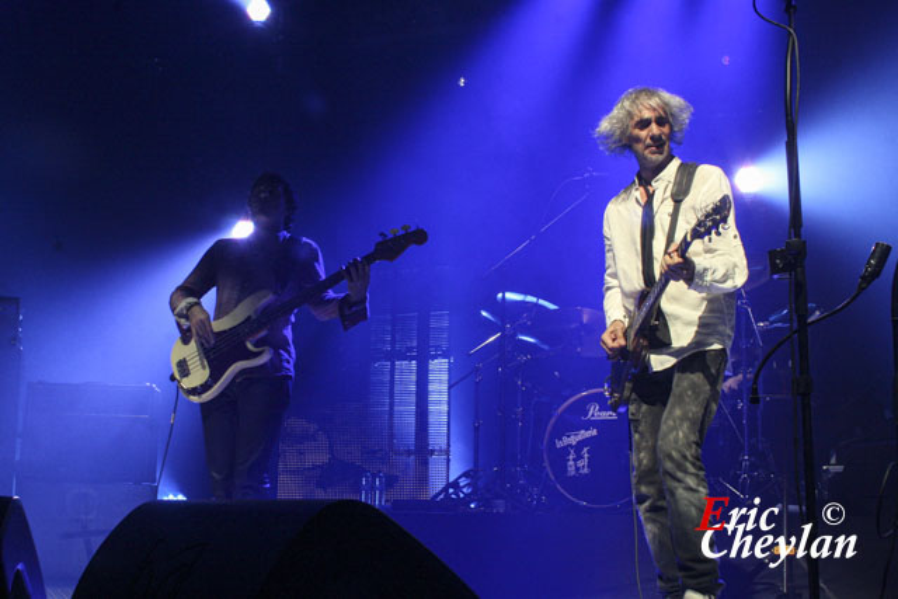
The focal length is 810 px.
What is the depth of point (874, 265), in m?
2.652
